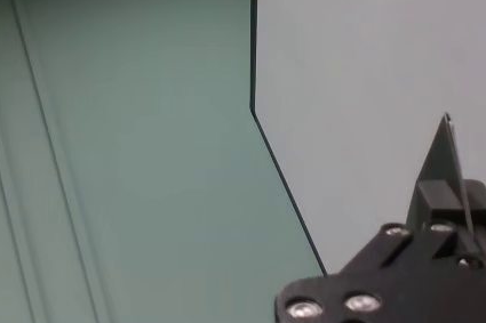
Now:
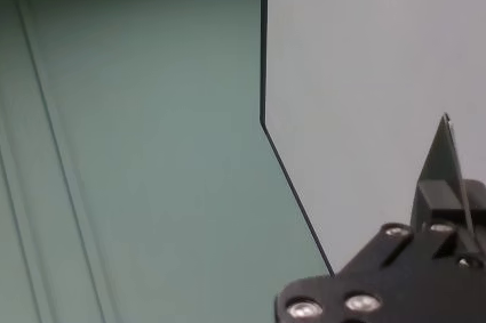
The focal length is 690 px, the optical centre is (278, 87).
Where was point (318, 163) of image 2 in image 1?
[308, 156]
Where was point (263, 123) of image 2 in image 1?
[254, 112]
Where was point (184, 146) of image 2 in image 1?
[176, 133]
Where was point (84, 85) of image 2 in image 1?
[75, 70]
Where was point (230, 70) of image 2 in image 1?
[223, 56]
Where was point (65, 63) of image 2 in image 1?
[57, 47]
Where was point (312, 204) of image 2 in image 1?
[302, 196]
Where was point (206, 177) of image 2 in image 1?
[197, 164]
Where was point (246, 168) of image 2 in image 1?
[238, 155]
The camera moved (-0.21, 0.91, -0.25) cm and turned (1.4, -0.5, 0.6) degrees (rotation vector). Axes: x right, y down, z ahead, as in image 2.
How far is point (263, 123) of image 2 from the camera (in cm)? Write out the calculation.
Same point in image 1: (254, 112)
Lens distortion: small
Without the rotation = (254, 112) rotated by (-1.4, 0.5, -0.6) degrees = (260, 129)
Disparity in y = 129 − 123 = 6 px, too small to triangulate
Depth by eye ≈ 91.3 cm
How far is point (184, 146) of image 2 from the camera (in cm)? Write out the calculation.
Same point in image 1: (176, 133)
Lens distortion: small
Without the rotation = (176, 133) rotated by (-1.4, 0.5, -0.6) degrees = (183, 151)
Disparity in y = 151 − 146 = 5 px, too small to triangulate
Depth by eye ≈ 148.4 cm
